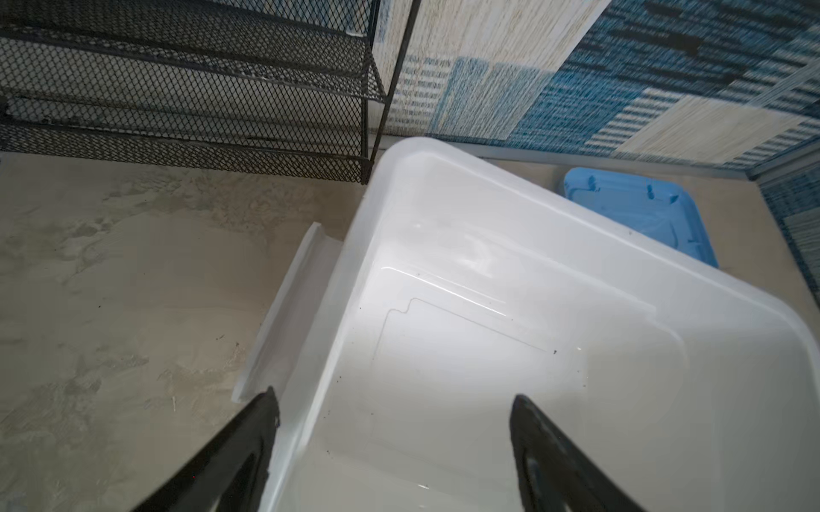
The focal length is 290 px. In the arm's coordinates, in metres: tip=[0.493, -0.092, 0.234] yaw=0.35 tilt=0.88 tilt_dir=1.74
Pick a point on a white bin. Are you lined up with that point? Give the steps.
White bin: at (493, 294)
Spot straight below the gripper: (346, 389)
Error right in the picture ≈ 0.156 m
Error up in the picture ≈ 0.090 m
Picture right, in the arm's axes = (cos(yaw), sin(yaw)) = (cos(0.35), sin(0.35)) = (0.939, 0.343)
Picture up, in the arm's axes = (-sin(yaw), cos(yaw)) = (-0.343, 0.939)
Move = error right × picture right + error up × picture up = 0.156 × (0.939, 0.343) + 0.090 × (-0.343, 0.939) = (0.116, 0.138) m
Goal = tip + move = (0.493, -0.092) + (0.116, 0.138) = (0.609, 0.046) m
Distance to move = √(0.116² + 0.138²) = 0.180 m
Lined up (within 0.02 m)? 0.180 ≥ 0.02, so no
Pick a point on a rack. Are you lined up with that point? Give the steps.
Rack: at (206, 84)
Spot straight below the gripper: (346, 389)
Error right in the picture ≈ -0.168 m
Error up in the picture ≈ 0.285 m
Picture right, in the arm's axes = (cos(yaw), sin(yaw)) = (cos(0.35), sin(0.35)) = (0.939, 0.343)
Picture up, in the arm's axes = (-sin(yaw), cos(yaw)) = (-0.343, 0.939)
Move = error right × picture right + error up × picture up = -0.168 × (0.939, 0.343) + 0.285 × (-0.343, 0.939) = (-0.256, 0.210) m
Goal = tip + move = (0.493, -0.092) + (-0.256, 0.210) = (0.237, 0.118) m
Distance to move = √((-0.256)² + 0.210²) = 0.331 m
Lined up (within 0.02 m)? 0.331 ≥ 0.02, so no
